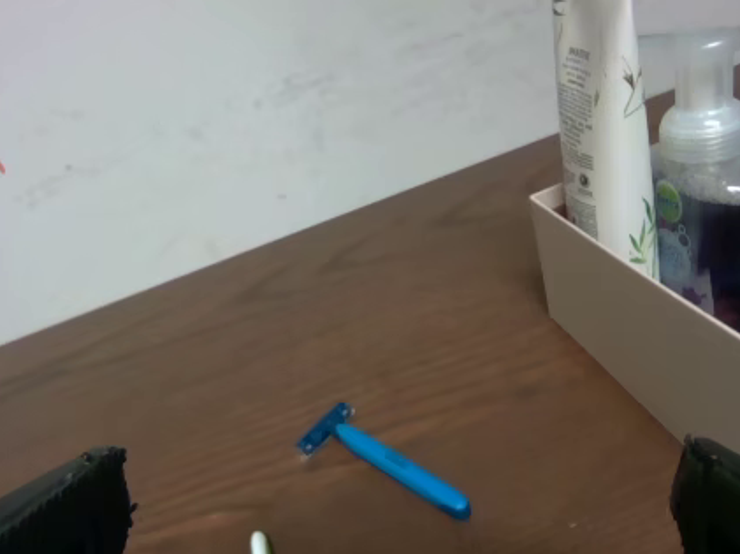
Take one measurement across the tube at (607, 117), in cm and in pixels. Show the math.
Real span: about 4.4 cm
Edges: (561, 121), (643, 115)
Apparent span = sqrt((643 - 561)^2 + (121 - 115)^2) = 82 px
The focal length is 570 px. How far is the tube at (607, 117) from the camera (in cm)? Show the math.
Distance from the camera = focal length * real span / apparent span = 570 * 4.4 / 82 = 30.6 cm
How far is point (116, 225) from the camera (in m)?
0.57
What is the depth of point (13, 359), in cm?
55.7
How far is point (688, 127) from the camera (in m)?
0.29
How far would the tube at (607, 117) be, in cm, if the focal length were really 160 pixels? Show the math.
Distance from the camera = focal length * real span / apparent span = 160 * 4.4 / 82 = 8.6 cm
